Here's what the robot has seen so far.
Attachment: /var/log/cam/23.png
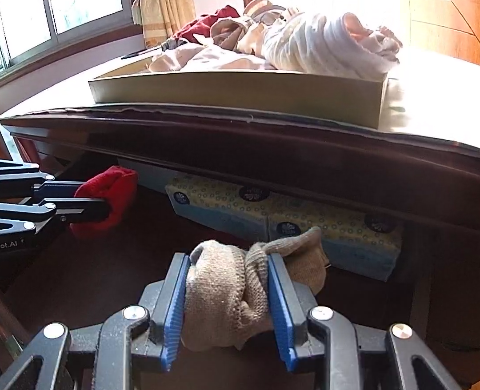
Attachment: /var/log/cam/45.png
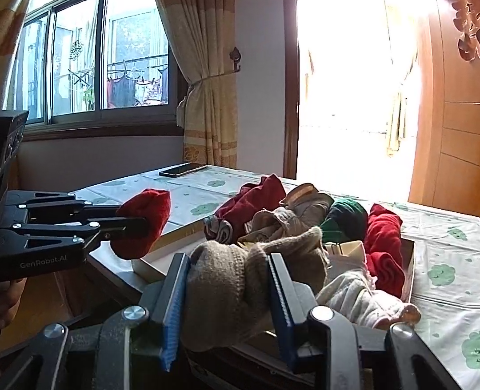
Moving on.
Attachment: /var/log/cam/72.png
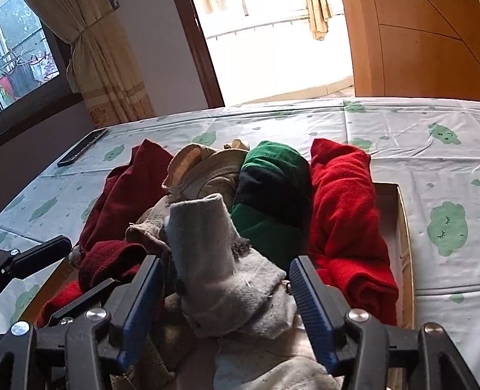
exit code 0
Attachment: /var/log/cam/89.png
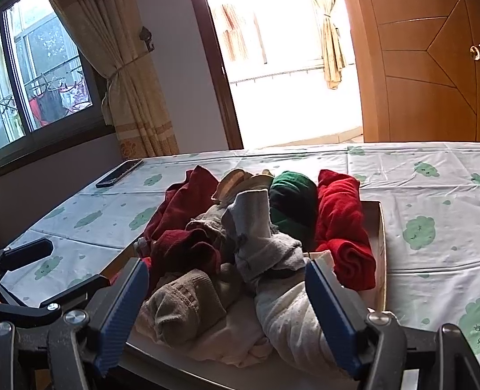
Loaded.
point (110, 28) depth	0.944m
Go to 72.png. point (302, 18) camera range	2.222m
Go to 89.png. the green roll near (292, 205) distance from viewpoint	0.300m
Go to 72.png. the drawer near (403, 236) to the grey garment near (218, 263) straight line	0.149m
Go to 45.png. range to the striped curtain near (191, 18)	1.104m
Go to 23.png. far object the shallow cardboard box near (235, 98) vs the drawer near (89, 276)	The drawer
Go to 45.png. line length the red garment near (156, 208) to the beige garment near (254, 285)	0.139m
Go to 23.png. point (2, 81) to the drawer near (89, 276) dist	1.966m
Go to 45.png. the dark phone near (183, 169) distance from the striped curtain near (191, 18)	0.810m
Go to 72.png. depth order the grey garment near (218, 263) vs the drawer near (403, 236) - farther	The drawer
